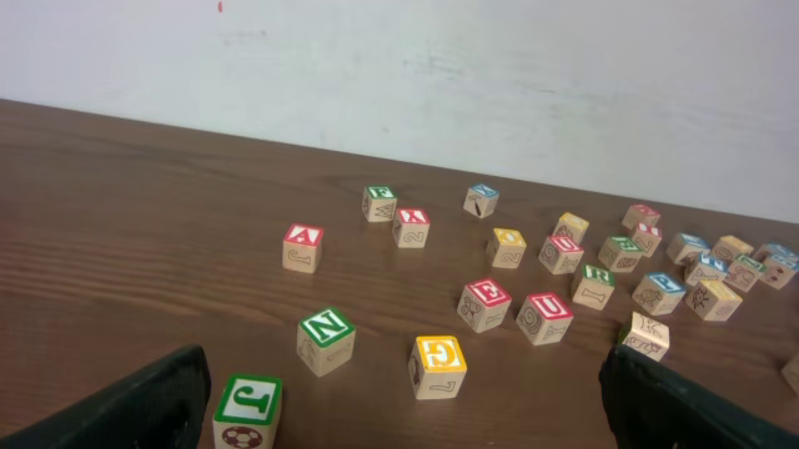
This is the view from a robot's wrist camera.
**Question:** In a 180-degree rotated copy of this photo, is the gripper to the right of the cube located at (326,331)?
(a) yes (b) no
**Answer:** b

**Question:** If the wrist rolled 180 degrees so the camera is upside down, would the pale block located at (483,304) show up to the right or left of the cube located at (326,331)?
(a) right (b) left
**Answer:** b

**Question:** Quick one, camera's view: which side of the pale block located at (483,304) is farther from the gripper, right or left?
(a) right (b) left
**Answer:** a

